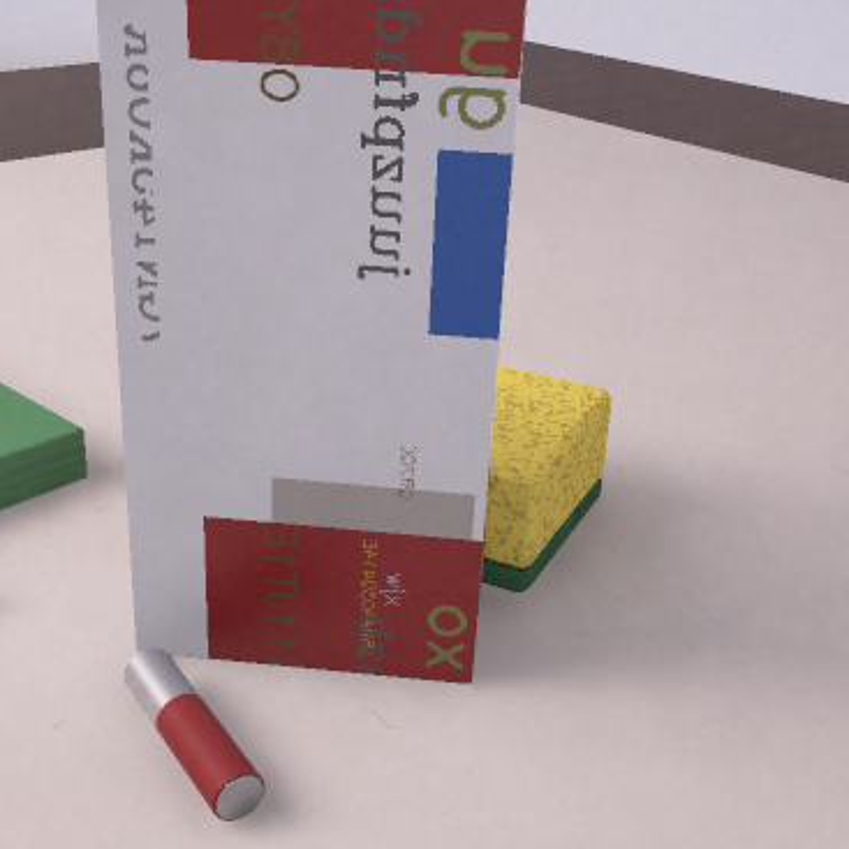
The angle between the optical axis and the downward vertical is 64 deg.
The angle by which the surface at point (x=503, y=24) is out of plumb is 0 deg.
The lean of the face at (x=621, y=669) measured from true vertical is 90 deg.
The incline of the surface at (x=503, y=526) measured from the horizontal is 90 deg.
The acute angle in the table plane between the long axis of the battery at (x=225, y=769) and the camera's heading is 35 deg.
